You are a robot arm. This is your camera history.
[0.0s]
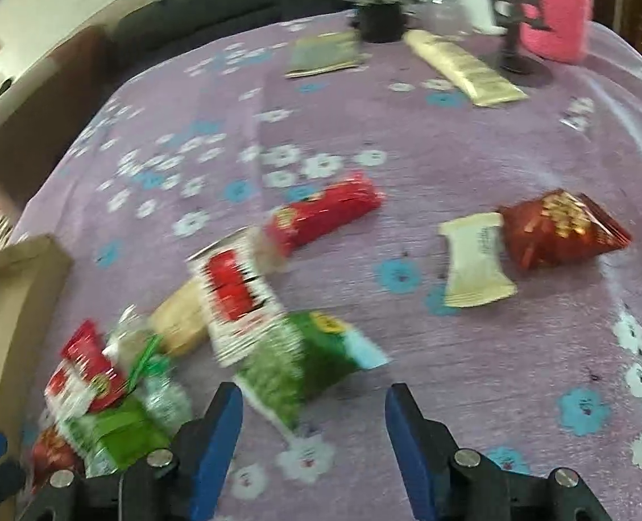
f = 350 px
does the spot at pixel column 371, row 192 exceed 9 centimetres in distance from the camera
Yes

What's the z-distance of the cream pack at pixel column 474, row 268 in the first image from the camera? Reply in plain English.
About 15.2 centimetres from the camera.

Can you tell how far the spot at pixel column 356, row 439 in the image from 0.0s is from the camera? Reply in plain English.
Depth: 13.6 centimetres.

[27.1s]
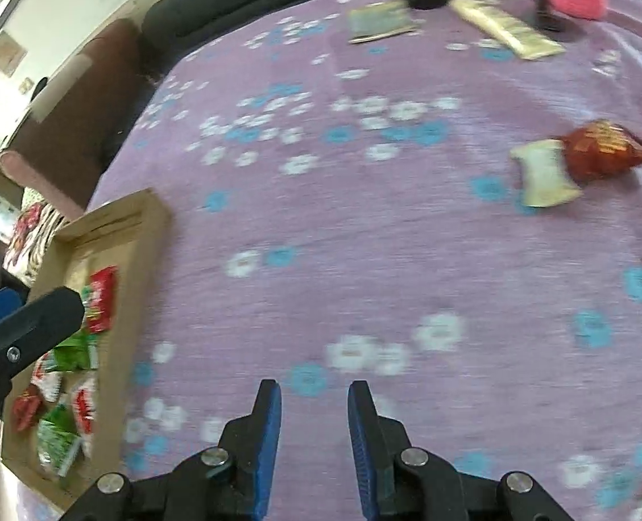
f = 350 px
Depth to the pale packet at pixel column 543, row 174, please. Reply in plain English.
About 17.8 centimetres.

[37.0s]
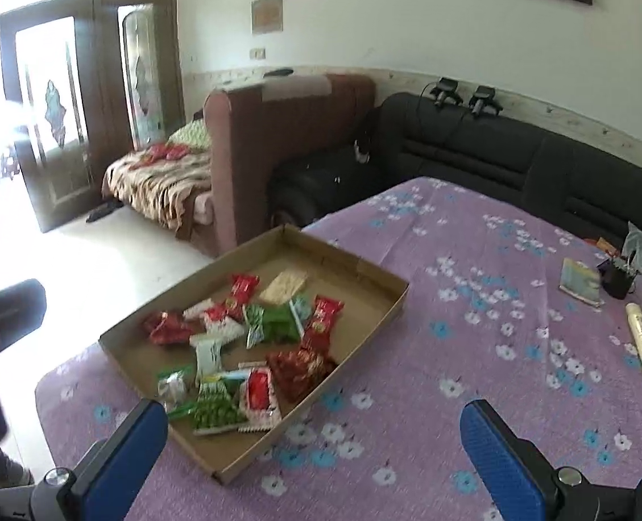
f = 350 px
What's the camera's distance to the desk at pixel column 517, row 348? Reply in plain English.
36.2 centimetres from the camera.

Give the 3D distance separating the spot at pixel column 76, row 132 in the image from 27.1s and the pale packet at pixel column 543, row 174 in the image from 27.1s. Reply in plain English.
Estimated: 150.3 centimetres.

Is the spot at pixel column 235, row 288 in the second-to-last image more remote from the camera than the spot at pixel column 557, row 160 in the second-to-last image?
Yes

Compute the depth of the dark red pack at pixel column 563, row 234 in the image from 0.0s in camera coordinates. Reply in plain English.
Its depth is about 13.7 centimetres.

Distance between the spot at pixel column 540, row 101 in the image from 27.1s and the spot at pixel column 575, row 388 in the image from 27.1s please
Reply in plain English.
approx 21.4 centimetres

